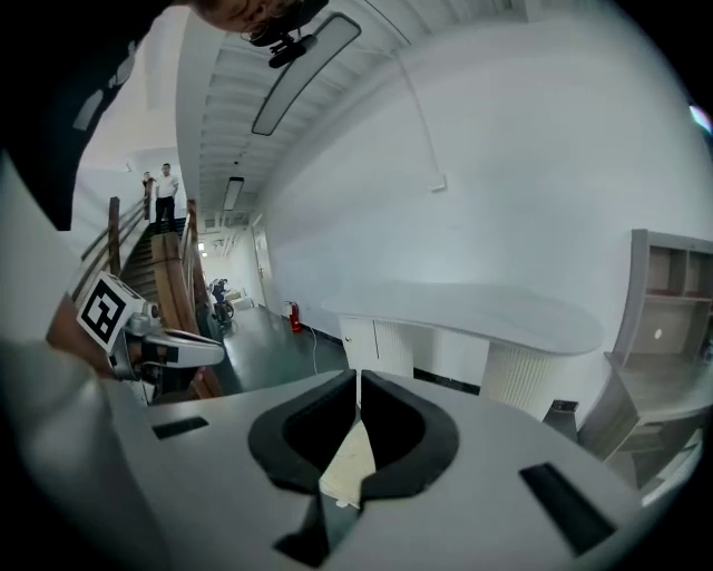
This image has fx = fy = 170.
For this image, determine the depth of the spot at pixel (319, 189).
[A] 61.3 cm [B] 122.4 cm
B

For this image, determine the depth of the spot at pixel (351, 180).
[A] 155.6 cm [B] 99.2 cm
B

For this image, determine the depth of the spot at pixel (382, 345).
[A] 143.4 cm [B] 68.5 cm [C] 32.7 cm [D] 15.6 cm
B

